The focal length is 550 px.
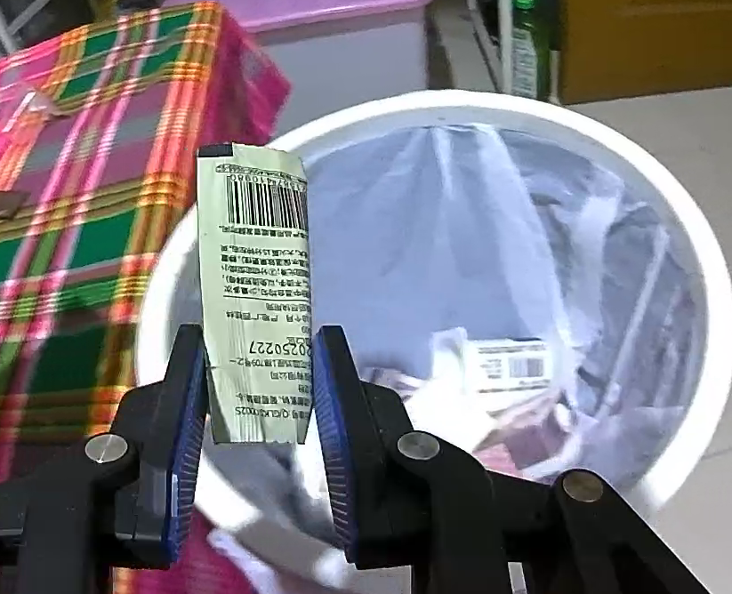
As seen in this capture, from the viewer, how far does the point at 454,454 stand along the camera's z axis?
0.085 meters

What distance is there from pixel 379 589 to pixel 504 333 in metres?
0.228

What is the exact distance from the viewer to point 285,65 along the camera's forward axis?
88.3cm

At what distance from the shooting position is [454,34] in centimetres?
130.7

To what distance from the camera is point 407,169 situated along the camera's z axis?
0.977ft

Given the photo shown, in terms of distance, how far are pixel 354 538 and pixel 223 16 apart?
0.472m

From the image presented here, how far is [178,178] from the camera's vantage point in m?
0.285

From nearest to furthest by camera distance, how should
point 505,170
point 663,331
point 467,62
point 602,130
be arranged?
point 663,331
point 602,130
point 505,170
point 467,62

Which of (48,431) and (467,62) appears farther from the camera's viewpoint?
(467,62)

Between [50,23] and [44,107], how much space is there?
3.219 ft

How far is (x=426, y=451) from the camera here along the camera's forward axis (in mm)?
86

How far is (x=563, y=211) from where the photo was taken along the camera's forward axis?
282 millimetres

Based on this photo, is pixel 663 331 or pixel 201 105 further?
pixel 201 105

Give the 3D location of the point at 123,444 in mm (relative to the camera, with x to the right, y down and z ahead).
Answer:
(-36, 24, 77)

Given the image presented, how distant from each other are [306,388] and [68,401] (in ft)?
0.437

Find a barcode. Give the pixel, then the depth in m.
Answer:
[267, 204], 0.137 m

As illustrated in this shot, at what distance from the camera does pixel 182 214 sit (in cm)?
27.6

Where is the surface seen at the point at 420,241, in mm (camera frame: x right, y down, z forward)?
(32, -32, 319)
